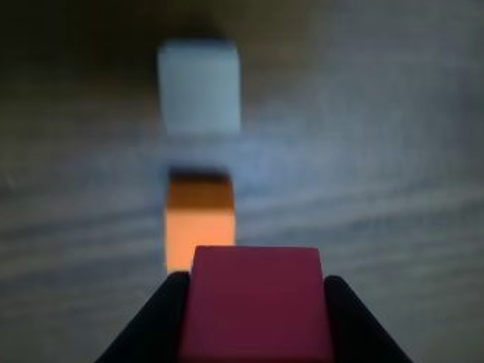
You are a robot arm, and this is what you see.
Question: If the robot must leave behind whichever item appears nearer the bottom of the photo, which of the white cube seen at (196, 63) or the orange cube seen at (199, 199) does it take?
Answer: the white cube

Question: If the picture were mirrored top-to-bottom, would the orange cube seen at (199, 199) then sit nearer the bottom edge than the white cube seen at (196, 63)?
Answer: no

